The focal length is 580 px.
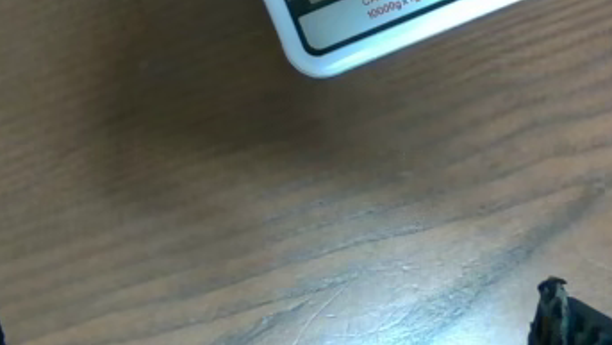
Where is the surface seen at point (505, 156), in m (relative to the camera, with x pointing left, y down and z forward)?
(-0.066, -0.006, 0.199)

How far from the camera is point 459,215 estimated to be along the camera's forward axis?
0.199 m

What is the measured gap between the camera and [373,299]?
199 millimetres

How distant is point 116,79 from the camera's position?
0.647 ft

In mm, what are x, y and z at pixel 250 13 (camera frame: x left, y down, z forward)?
(19, -55, 197)

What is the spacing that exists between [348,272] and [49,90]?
0.399 ft

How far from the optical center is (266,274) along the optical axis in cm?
19.8

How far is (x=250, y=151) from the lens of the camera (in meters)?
0.198

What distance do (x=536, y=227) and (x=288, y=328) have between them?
3.50 inches

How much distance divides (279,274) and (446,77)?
0.087 metres

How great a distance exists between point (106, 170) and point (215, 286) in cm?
5.5

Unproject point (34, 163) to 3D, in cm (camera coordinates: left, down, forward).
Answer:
(9.5, -0.3, 19.7)

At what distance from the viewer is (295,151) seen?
0.198 metres

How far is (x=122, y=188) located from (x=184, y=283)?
39 mm

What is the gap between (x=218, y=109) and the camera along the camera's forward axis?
19.8cm

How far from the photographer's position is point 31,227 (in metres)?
0.197

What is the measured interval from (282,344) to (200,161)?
6.7 centimetres

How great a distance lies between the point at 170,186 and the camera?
0.648 feet
